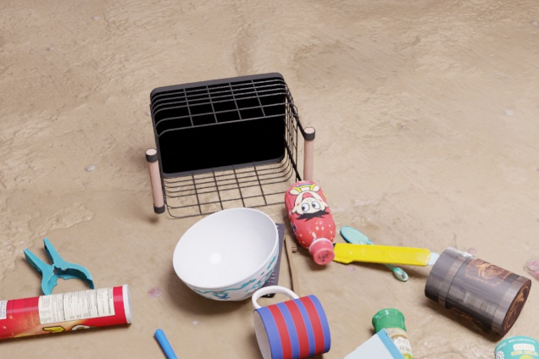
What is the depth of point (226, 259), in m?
1.002
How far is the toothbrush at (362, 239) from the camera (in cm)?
109.6
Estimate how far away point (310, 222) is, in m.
1.079
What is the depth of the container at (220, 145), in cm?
116.4
